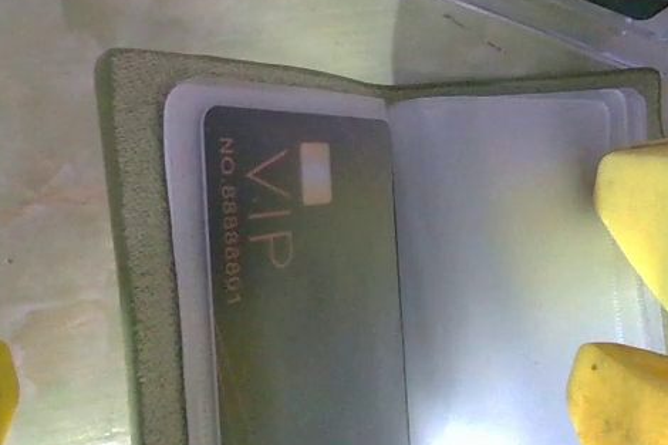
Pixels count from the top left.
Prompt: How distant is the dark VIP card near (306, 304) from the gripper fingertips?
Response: approx 0.2 in

